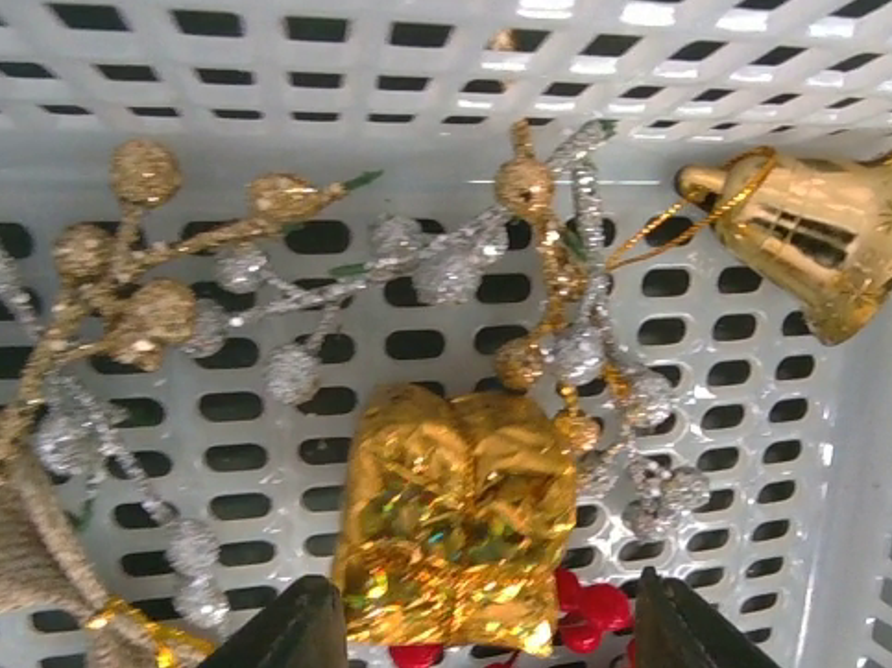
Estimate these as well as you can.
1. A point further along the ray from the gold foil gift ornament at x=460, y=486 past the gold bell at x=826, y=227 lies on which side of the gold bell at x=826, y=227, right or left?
right
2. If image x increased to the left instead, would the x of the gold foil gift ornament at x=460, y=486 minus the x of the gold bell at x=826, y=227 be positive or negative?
positive
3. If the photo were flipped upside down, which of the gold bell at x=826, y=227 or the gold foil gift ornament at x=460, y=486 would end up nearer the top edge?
the gold foil gift ornament
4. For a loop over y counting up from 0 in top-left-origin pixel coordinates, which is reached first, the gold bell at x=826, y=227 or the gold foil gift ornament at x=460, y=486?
the gold bell
